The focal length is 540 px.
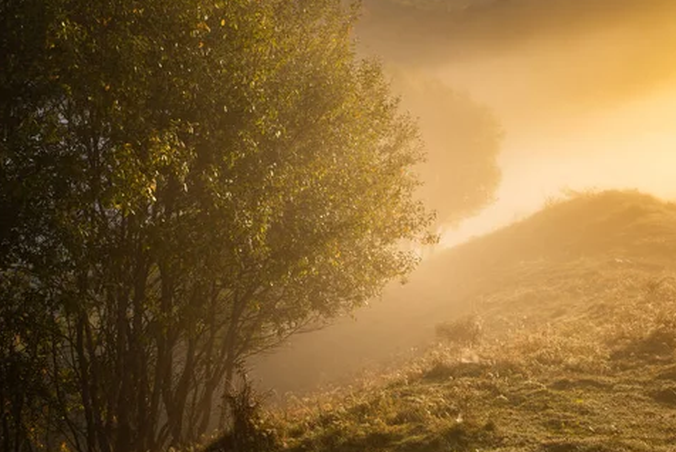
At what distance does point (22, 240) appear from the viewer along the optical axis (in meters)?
11.9

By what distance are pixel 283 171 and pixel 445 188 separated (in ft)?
174

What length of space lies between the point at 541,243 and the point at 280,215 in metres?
42.1

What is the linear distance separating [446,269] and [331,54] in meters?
41.9

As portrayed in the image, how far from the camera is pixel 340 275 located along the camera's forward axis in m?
19.1

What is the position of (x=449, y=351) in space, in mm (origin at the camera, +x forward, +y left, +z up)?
(23011, -4738, -5336)

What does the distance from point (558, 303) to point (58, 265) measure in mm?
28145

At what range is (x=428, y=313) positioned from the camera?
45111 mm

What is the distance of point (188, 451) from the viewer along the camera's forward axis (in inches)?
498

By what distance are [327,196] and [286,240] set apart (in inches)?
75.4

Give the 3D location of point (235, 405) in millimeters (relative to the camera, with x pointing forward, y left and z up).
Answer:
(12945, 2458, -4287)

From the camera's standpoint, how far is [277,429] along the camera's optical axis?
13.1 m

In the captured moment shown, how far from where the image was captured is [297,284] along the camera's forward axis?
18.5 metres

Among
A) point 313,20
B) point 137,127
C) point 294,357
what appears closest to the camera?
point 137,127

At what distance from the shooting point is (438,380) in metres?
18.4

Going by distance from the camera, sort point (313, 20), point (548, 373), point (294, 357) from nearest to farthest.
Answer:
point (548, 373) < point (313, 20) < point (294, 357)

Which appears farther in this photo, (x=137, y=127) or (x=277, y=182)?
(x=277, y=182)

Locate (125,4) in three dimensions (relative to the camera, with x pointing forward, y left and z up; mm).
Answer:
(12345, 4873, 5071)

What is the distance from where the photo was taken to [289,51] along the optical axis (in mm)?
16646

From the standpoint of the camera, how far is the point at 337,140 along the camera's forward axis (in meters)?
18.0

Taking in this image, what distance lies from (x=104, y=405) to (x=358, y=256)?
375 inches

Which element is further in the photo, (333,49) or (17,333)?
(333,49)

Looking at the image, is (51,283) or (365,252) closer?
(51,283)
